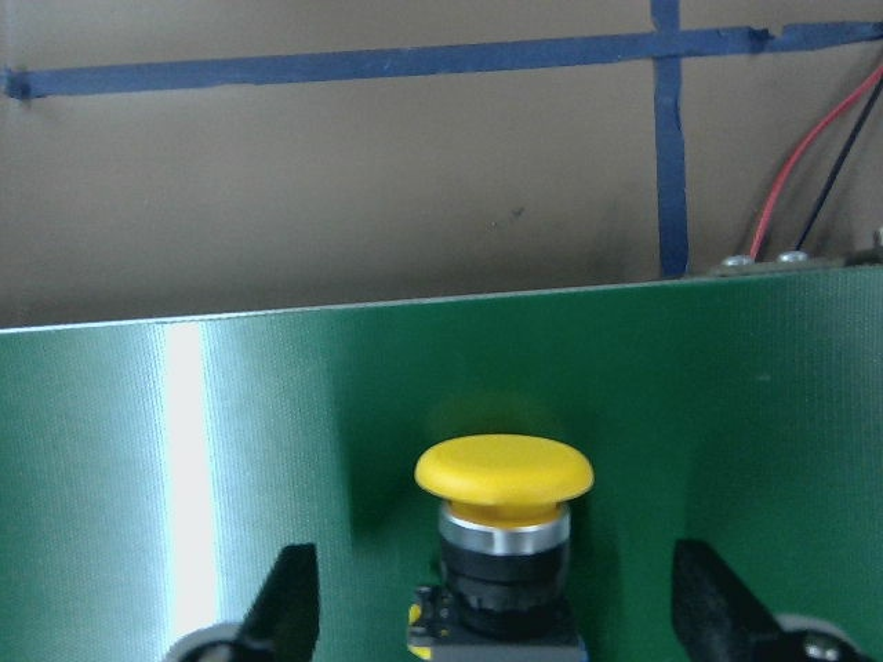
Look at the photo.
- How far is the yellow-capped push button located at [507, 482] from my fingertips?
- The gap from the gripper tips to the yellow-capped push button located at [507, 482] is around 3.0 cm.
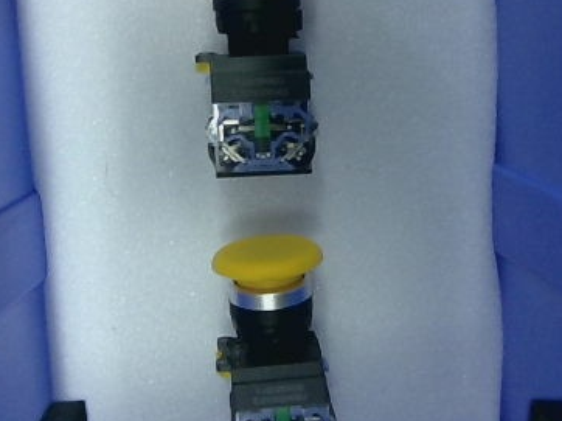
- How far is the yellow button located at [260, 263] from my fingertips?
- The gap from the gripper tips to the yellow button located at [260, 263] is around 9.0 cm.
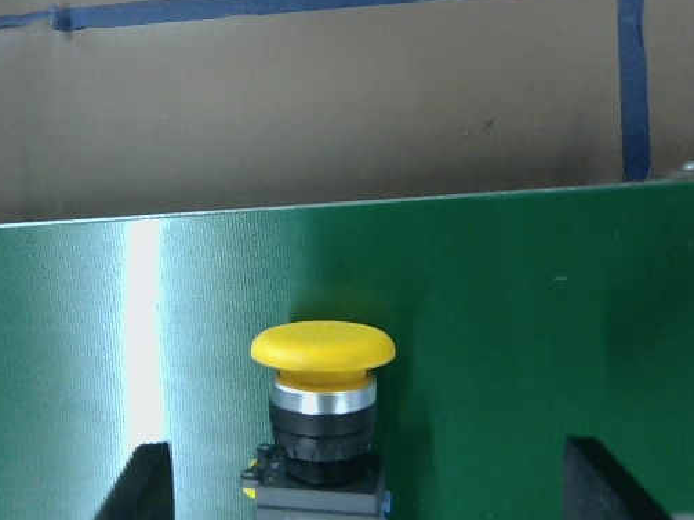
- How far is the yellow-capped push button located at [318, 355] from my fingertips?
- The gap from the gripper tips to the yellow-capped push button located at [318, 355] is around 3.0 cm.
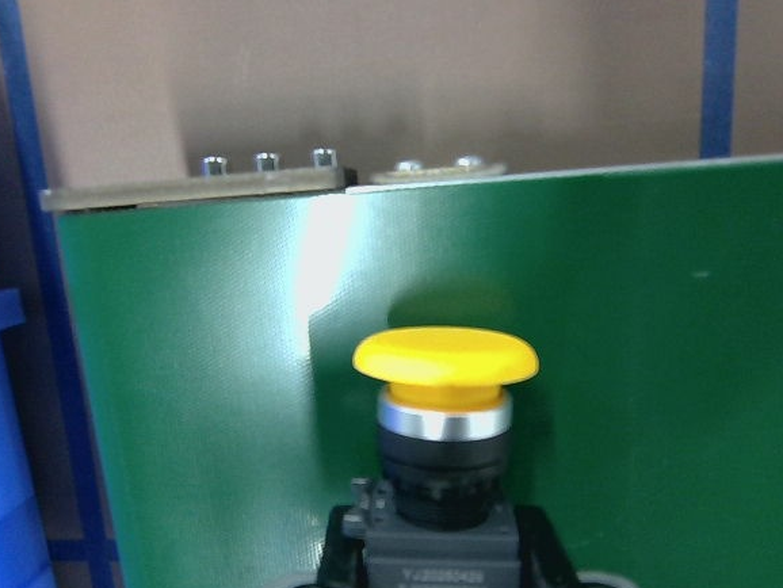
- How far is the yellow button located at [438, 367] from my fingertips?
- The gap from the gripper tips to the yellow button located at [438, 367] is around 5.4 cm.
